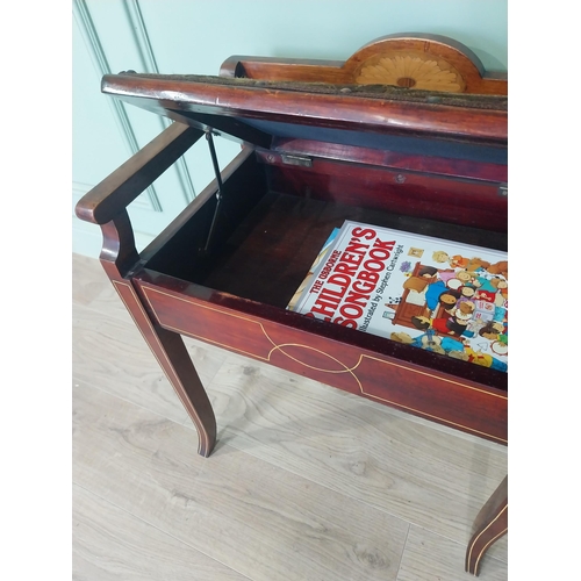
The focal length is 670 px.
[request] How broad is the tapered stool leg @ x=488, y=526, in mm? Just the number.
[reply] 46
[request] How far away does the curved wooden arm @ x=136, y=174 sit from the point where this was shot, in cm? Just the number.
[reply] 85.7
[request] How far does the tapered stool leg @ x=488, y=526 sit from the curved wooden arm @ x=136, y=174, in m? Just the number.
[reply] 0.674
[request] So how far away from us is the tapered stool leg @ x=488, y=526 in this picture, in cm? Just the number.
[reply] 92.5
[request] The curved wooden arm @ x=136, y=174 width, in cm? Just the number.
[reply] 4.2
